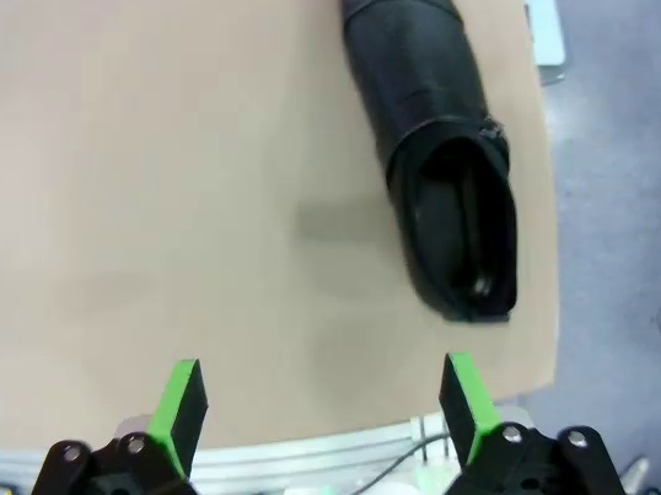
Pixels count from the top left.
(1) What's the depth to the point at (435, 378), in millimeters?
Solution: 369 millimeters
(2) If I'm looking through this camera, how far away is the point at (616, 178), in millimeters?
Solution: 1225 millimeters
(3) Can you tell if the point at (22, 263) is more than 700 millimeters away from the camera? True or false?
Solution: false
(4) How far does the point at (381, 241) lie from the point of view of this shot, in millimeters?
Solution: 336 millimeters
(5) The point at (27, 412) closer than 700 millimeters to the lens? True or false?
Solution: true
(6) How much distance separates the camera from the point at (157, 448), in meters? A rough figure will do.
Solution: 0.09 meters
